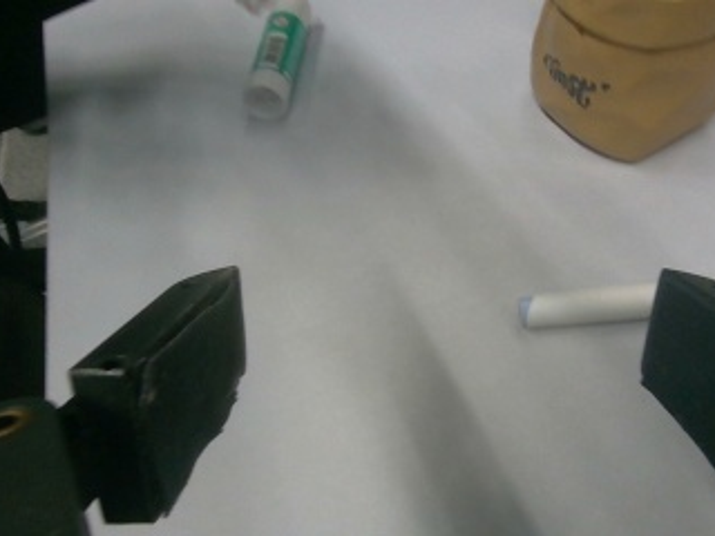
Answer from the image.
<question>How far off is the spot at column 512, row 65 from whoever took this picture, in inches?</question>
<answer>10.4</answer>
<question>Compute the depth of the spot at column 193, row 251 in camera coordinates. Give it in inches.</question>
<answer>9.6</answer>
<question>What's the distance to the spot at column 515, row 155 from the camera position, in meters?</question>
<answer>0.228</answer>
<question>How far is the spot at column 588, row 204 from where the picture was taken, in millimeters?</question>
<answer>203</answer>
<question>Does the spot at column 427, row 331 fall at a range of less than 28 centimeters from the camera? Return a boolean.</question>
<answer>True</answer>
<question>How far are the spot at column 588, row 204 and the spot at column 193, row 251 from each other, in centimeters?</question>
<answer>18.6</answer>
